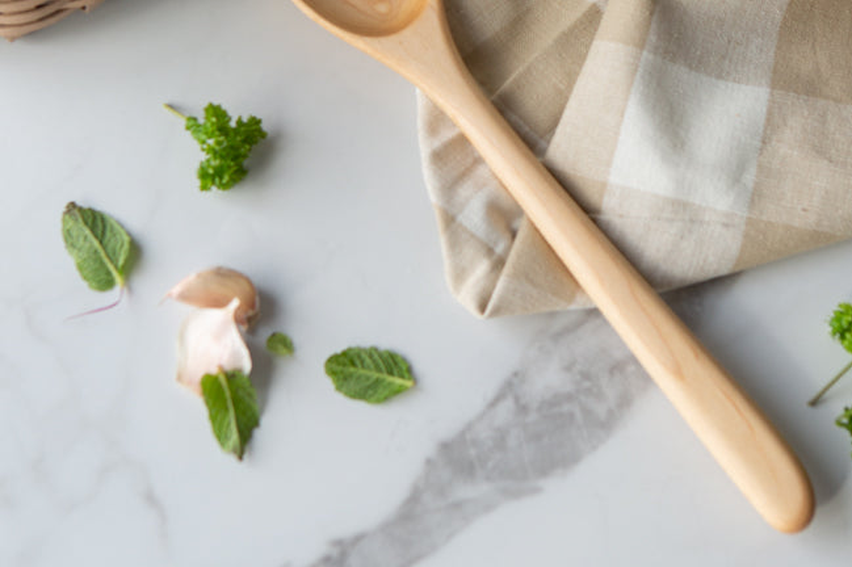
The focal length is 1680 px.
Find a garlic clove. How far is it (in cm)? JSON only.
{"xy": [210, 345], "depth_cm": 57.5}
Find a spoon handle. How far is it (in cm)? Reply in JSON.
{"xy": [638, 314], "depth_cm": 56.7}
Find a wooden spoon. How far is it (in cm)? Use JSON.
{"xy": [415, 42], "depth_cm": 59.8}
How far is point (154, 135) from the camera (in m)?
0.610
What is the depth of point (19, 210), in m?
0.597
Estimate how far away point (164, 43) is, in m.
0.622
